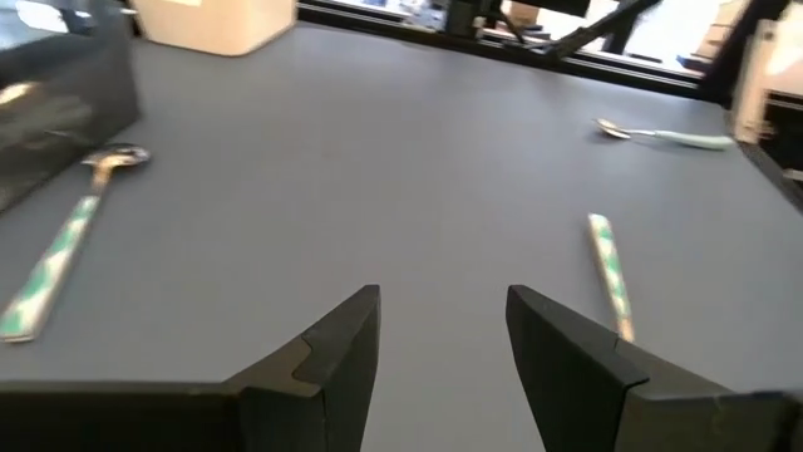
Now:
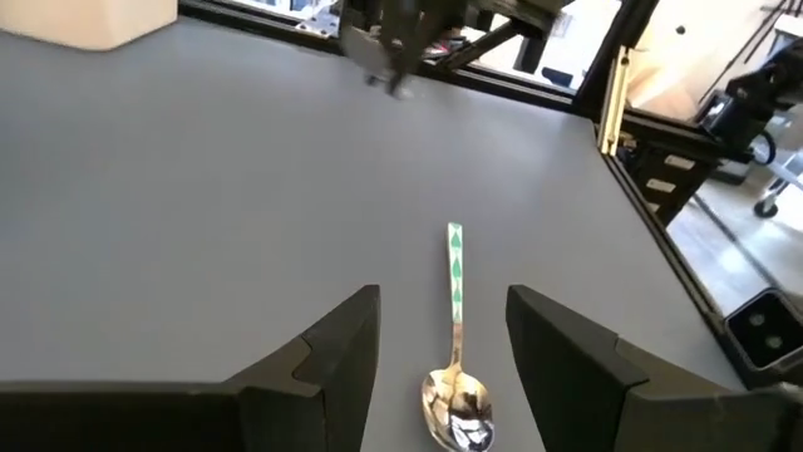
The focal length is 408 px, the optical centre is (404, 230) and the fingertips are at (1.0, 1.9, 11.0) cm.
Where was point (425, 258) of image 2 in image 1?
[570, 253]
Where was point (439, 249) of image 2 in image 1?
[583, 241]
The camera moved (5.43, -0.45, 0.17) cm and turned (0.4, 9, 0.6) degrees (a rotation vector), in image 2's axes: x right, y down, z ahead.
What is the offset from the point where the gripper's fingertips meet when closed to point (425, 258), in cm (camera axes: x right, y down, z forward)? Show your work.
In image 1: (570, 253)
Lens distortion: small
Corrected for the turn = (570, 253) rotated by (-0.4, -9, -0.6) degrees = (500, 253)
Parallax in x = 500 − 425 = 75 px
Pixels from centre = 500 − 404 = 96 px
Depth = (focal length × move right − pixels from centre × move ahead) ÷ parallax = (408 × 5.43 − 96 × 0.17) ÷ 75 = (2215.44 − 16.32) ÷ 75 = 2199.12 ÷ 75 = 29.3 cm
Right of the camera = (x − centre x) × depth ÷ focal length = (425 − 404) × 29.3 ÷ 408 = 1.5 cm
Down from the camera = (y − centre y) × depth ÷ focal length = (258 − 230) × 29.3 ÷ 408 = 2.0 cm
Offset = (right, down, depth) − fingertips = (1.5, 2.0, 29.3) − (1.0, 1.9, 11.0) = (0.5, 0.1, 18.3) cm
Between the fingers? no
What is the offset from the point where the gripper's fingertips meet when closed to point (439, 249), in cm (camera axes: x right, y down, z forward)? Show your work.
In image 1: (583, 241)
Lens distortion: small
Corrected for the turn = (583, 241) rotated by (-0.4, -9, -0.6) degrees = (511, 242)
Parallax in x = 511 − 439 = 72 px
Pixels from centre = 511 − 404 = 107 px
Depth = (focal length × move right − pixels from centre × move ahead) ÷ parallax = (408 × 5.43 − 107 × 0.17) ÷ 72 = (2215.44 − 18.19) ÷ 72 = 2197.25 ÷ 72 = 30.5 cm
Right of the camera = (x − centre x) × depth ÷ focal length = (439 − 404) × 30.5 ÷ 408 = 2.6 cm
Down from the camera = (y − centre y) × depth ÷ focal length = (249 − 230) × 30.5 ÷ 408 = 1.4 cm
Offset = (right, down, depth) − fingertips = (2.6, 1.4, 30.5) − (1.0, 1.9, 11.0) = (1.6, -0.5, 19.5) cm
Between the fingers? no
